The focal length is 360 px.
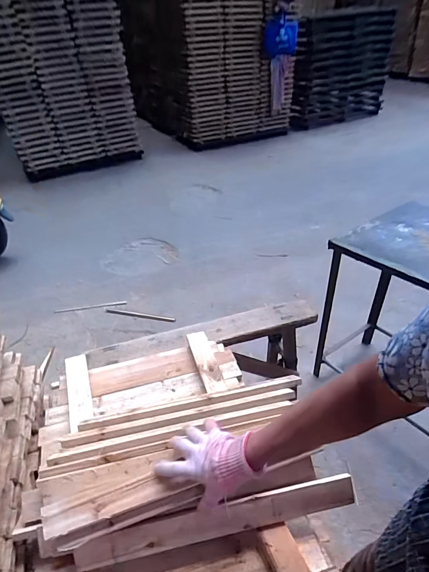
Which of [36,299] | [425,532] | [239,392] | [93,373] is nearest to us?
[425,532]

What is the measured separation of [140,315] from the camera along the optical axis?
85.44 inches

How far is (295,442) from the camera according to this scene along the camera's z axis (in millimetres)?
465

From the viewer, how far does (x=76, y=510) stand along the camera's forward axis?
509mm

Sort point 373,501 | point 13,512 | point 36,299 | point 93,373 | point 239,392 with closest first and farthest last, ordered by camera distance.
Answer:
point 13,512, point 239,392, point 93,373, point 373,501, point 36,299

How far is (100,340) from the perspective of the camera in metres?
2.04

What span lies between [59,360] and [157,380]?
1.22 metres

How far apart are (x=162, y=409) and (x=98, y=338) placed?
1422 mm

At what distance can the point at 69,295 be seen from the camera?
7.690 ft

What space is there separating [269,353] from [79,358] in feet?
2.95

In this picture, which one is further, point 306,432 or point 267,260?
point 267,260

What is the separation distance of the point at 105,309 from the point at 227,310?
77.8 centimetres

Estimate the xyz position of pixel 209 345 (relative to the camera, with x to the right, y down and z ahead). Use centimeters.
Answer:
(-1.6, 17.8, 97.6)

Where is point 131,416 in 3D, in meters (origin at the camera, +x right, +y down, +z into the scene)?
(-0.181, 0.290, 0.723)

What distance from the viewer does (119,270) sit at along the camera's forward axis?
2596mm

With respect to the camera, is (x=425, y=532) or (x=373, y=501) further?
(x=373, y=501)

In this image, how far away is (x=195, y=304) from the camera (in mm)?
2327

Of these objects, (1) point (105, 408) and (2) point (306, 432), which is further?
(1) point (105, 408)

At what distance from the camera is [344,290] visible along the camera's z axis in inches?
90.53

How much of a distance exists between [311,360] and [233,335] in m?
0.57

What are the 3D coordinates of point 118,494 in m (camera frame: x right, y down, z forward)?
(-0.162, 0.352, 0.529)

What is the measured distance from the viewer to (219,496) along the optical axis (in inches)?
20.34

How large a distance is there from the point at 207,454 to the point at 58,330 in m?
1.85
